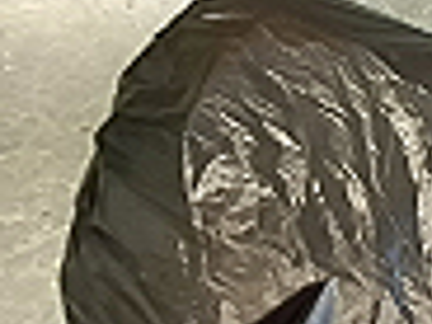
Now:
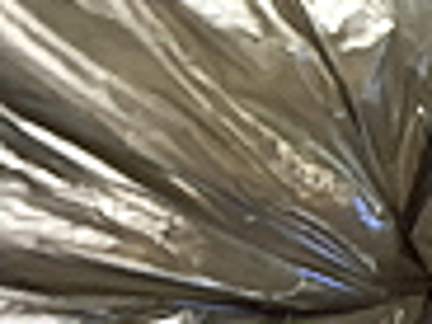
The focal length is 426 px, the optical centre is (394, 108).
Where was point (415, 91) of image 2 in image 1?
out of view
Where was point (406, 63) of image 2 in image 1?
out of view
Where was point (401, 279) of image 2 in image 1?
out of view
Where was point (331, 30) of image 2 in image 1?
out of view
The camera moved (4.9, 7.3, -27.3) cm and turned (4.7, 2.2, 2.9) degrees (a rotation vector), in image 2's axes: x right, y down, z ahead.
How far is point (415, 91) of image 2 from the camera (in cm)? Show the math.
Match in image 1: out of view, so can't triangulate
Depth by eye ~ 11.6 cm
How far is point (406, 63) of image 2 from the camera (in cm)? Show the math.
Match in image 1: out of view, so can't triangulate
Depth by eye ~ 11.3 cm
